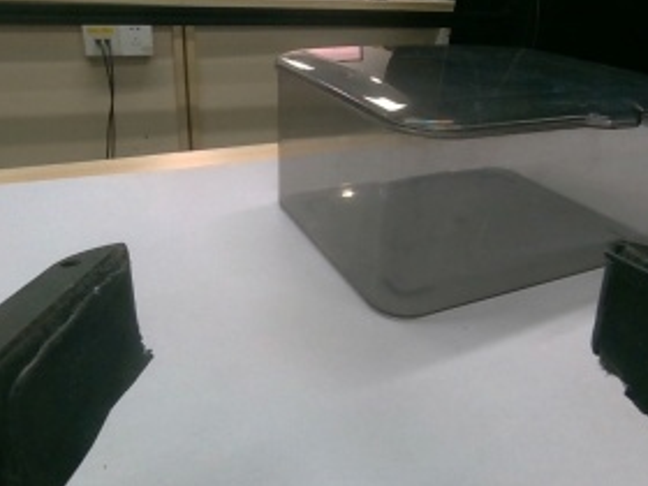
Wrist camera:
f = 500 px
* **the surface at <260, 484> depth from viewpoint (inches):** 6.8
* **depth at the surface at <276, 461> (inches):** 7.1
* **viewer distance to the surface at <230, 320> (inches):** 9.7
